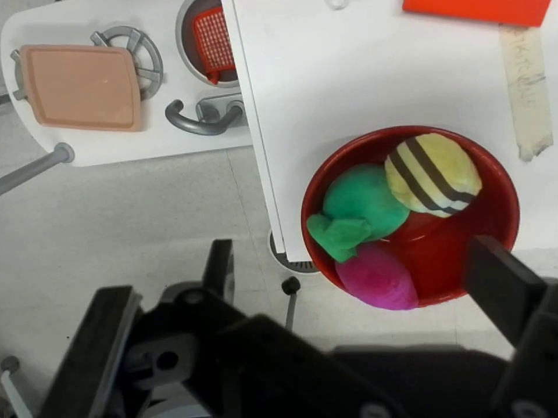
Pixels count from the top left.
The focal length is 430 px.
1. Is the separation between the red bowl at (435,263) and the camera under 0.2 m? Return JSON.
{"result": false}
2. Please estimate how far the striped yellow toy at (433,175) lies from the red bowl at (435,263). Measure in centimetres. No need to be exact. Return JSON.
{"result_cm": 13}
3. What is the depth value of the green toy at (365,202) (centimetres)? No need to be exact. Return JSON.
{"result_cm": 32}
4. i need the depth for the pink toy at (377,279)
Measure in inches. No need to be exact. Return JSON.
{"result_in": 13}
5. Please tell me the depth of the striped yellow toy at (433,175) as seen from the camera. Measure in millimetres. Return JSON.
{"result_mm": 266}
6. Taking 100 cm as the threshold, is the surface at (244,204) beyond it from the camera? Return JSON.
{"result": true}
